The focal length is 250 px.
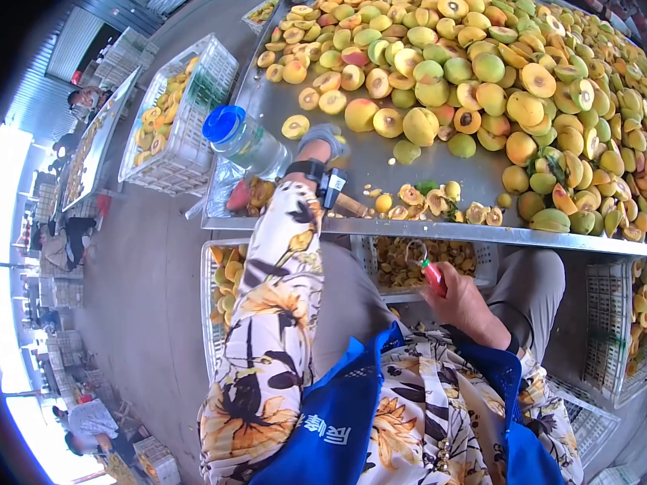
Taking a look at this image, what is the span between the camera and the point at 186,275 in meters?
1.177

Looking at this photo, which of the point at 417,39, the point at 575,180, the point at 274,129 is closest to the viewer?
the point at 575,180

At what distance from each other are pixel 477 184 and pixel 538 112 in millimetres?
190

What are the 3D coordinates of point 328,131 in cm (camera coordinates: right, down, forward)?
(0.4, -19.5, 40.5)

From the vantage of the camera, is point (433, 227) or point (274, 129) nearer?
point (433, 227)

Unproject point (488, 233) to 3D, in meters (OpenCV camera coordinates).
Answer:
(0.257, -0.016, 0.328)

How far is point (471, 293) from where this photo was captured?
11.25 inches

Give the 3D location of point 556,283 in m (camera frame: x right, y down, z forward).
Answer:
(0.385, 0.067, 0.271)

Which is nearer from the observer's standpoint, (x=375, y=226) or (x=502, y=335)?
(x=502, y=335)

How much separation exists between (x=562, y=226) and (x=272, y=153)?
0.576 m

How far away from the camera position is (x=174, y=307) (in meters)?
1.209

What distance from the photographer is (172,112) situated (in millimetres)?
541

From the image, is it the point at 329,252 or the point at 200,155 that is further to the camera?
the point at 200,155

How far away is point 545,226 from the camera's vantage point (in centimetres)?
28.3

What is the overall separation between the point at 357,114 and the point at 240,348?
1.493ft

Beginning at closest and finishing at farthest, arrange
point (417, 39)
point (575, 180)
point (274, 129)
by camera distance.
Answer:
point (575, 180), point (417, 39), point (274, 129)

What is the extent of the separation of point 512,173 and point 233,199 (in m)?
0.558

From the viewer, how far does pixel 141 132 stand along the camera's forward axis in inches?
24.40

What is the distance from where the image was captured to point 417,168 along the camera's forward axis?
434mm

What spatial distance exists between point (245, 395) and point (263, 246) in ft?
0.538

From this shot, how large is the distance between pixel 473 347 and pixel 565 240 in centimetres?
25.6

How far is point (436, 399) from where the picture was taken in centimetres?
18.4

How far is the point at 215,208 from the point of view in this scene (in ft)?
1.741
